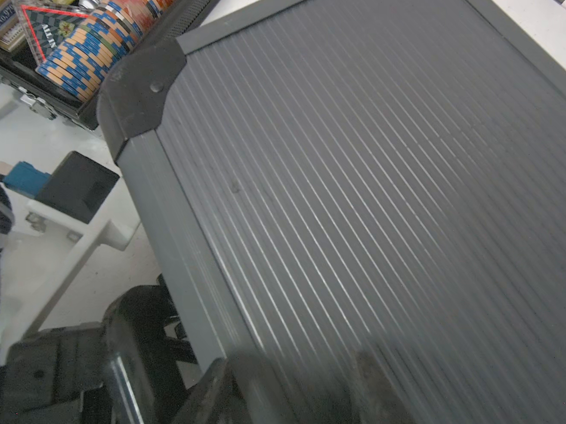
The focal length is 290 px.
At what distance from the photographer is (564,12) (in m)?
0.327

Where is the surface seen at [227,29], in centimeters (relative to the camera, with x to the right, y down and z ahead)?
(-2.7, -8.3, 13.6)

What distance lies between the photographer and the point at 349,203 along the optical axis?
125 mm

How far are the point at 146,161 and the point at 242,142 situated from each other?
4.0 centimetres

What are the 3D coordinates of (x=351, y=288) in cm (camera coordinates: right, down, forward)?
(2.5, 2.6, 11.2)

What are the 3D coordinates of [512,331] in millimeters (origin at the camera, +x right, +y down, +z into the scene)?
(86, 42, 120)

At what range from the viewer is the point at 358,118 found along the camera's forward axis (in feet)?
0.439

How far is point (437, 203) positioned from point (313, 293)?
65mm

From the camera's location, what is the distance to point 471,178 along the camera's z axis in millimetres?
135

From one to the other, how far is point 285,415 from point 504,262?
0.104 meters

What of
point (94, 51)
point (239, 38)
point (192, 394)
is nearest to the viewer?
point (192, 394)

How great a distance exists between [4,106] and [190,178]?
233 millimetres

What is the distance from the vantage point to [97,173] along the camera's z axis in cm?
14.6

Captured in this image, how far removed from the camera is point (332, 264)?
11.4cm

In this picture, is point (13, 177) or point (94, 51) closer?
point (13, 177)

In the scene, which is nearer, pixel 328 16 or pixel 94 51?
pixel 328 16

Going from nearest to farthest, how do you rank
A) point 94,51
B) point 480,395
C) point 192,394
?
1. point 192,394
2. point 480,395
3. point 94,51

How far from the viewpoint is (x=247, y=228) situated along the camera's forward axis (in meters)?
0.114

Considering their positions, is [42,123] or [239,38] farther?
[42,123]

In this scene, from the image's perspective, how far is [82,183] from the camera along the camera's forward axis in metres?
0.141

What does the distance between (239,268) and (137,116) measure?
73 mm

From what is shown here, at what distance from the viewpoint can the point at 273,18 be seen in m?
0.143

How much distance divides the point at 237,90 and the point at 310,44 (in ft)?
0.145
